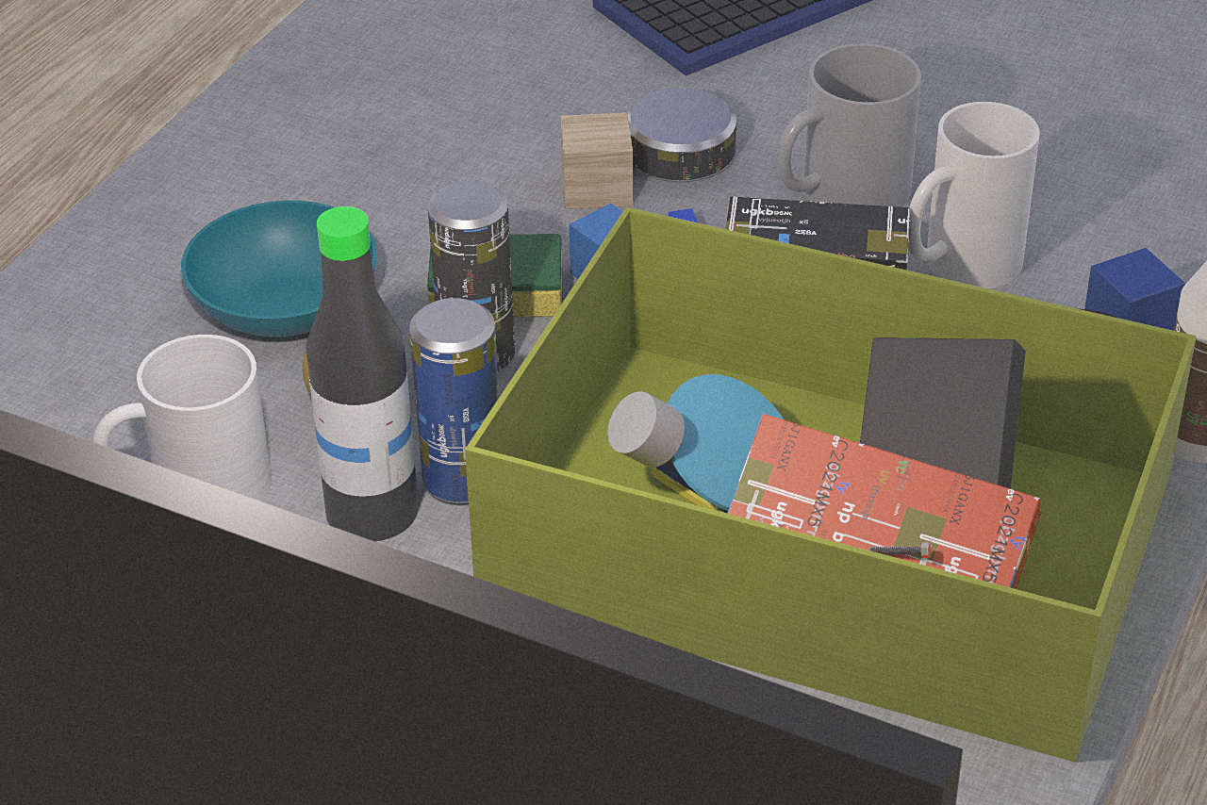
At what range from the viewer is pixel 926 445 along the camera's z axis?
1449 millimetres

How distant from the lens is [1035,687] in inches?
53.60

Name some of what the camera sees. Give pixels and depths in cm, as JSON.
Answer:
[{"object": "block", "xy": [597, 160], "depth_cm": 177.6}, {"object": "can", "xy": [452, 388], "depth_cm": 149.0}]

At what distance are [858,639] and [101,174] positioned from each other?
1.758m

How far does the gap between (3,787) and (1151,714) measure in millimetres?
1348

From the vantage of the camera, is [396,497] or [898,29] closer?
[396,497]

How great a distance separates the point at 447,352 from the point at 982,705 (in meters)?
0.385

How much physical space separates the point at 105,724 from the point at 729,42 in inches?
40.33

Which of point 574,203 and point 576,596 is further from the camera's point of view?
point 574,203

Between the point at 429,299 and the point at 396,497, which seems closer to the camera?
the point at 396,497

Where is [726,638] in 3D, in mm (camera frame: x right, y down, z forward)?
(73, 141, 1435)

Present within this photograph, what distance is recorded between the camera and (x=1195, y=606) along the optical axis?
7.699 feet

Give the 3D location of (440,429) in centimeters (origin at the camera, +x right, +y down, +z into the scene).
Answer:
(-10.2, 1.7, 151.5)

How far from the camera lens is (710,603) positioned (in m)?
1.421

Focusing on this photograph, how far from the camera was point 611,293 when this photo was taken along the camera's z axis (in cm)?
160.2

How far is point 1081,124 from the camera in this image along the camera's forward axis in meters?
1.879

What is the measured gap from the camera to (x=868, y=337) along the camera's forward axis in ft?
5.206

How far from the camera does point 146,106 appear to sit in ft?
9.962
